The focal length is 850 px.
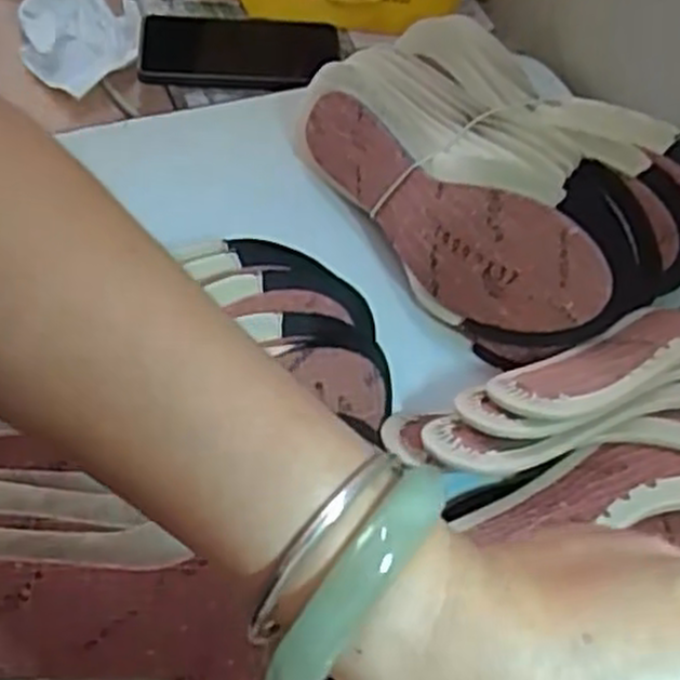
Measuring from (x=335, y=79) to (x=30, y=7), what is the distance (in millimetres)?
323

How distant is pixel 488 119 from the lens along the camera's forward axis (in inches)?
20.80

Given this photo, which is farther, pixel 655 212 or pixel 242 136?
pixel 242 136

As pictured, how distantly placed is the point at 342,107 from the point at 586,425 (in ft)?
0.827

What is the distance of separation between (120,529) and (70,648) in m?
0.056

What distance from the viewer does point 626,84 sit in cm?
61.6

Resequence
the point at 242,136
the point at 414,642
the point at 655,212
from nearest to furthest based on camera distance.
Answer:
the point at 414,642 → the point at 655,212 → the point at 242,136

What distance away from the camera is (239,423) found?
210 millimetres

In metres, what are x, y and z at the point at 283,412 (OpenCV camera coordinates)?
(-0.015, 0.018, 0.219)

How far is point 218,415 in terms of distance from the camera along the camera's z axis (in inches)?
8.24

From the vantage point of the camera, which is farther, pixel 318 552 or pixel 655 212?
pixel 655 212

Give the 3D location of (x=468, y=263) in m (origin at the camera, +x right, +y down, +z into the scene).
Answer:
(0.071, -0.044, 0.485)

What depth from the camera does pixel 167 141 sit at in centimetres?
62.0

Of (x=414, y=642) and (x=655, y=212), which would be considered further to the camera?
(x=655, y=212)

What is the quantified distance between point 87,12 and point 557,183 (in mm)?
470

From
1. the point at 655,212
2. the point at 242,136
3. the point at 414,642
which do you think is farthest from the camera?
the point at 242,136

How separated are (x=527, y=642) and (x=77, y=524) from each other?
0.255 m

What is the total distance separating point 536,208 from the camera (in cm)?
46.1

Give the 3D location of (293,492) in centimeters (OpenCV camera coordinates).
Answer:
(-1.2, 3.7, 20.7)

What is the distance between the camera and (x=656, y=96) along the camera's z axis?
23.44 inches

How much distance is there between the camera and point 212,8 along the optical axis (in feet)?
2.272

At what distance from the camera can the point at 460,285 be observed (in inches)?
19.45

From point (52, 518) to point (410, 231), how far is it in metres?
0.260
